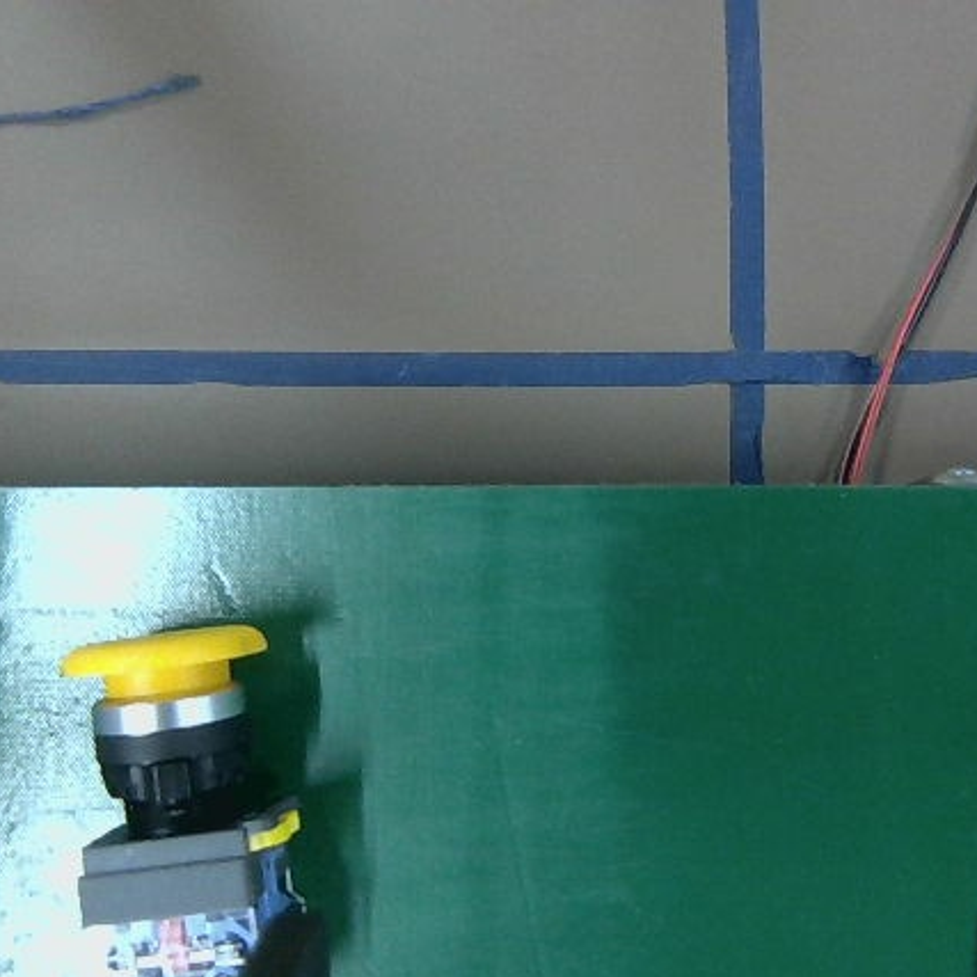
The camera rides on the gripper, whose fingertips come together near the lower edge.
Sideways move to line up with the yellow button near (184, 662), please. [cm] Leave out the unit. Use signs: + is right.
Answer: -9
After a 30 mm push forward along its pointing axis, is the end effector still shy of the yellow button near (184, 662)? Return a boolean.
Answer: True
